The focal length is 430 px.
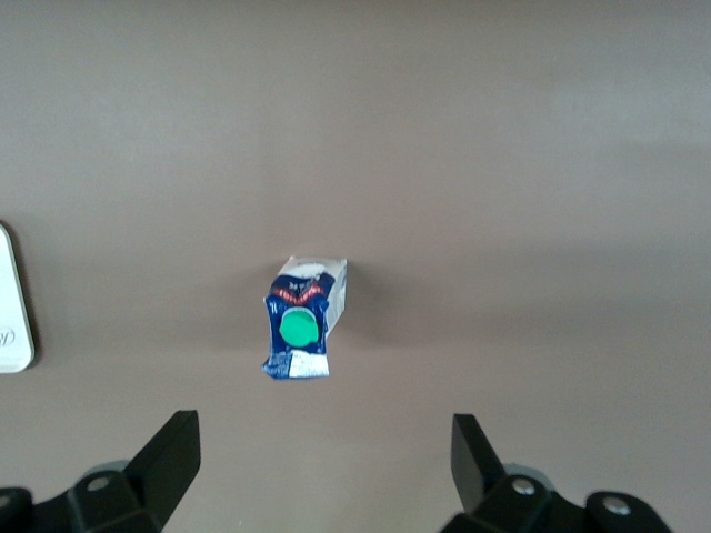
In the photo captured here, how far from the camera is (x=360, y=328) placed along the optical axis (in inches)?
22.94

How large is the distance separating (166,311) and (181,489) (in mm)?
499

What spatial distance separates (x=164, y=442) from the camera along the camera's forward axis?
0.407 feet

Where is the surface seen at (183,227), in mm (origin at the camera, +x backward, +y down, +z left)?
(-559, -54, 227)

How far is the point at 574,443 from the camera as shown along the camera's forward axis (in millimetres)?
613

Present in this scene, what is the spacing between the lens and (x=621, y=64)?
50.0cm

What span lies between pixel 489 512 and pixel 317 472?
0.604m

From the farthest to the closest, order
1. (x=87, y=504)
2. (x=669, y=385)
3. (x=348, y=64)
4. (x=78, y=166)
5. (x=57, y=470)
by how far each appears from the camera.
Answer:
(x=57, y=470) → (x=669, y=385) → (x=78, y=166) → (x=348, y=64) → (x=87, y=504)

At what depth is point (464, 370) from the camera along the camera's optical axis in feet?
1.942

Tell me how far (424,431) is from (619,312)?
1.018ft

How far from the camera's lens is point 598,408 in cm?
59.9

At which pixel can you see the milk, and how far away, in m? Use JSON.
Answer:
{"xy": [303, 320], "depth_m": 0.380}

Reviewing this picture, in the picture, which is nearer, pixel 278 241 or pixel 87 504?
pixel 87 504

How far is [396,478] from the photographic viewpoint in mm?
634

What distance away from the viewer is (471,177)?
53.4 centimetres

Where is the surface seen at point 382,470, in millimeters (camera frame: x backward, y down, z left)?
(-631, 298, -36)

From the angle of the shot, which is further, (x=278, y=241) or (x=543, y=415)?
(x=543, y=415)

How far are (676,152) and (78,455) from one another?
3.022 feet
